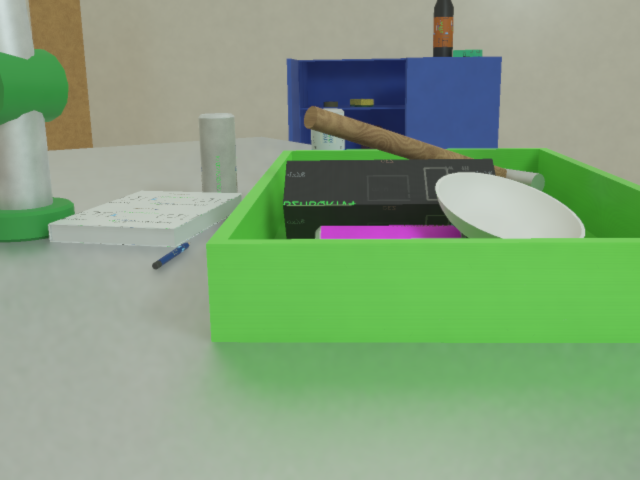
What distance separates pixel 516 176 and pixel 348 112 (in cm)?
204.8

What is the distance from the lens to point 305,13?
13.704ft

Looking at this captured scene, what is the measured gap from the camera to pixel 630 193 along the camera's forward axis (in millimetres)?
709

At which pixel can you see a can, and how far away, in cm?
(218, 152), 102.1 cm

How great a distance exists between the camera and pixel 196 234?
2.821ft

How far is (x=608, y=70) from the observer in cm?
401.3

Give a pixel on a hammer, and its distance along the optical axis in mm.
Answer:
[397, 143], 813 mm

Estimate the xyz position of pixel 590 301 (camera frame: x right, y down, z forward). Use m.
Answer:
(0.193, 0.044, 0.499)

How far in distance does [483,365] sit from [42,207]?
61.2cm

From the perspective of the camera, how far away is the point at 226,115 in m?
1.018

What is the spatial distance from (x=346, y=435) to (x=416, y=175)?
1.309ft

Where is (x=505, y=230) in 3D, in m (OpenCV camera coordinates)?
(0.169, -0.009, 0.640)

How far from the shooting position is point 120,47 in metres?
4.384

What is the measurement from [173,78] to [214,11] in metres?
0.485

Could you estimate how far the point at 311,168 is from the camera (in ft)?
2.443

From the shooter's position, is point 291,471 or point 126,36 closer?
point 291,471

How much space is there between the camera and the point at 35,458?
0.365m

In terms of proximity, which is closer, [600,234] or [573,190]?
[600,234]

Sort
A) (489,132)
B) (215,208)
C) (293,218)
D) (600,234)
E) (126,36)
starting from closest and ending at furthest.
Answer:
(293,218) → (600,234) → (215,208) → (489,132) → (126,36)
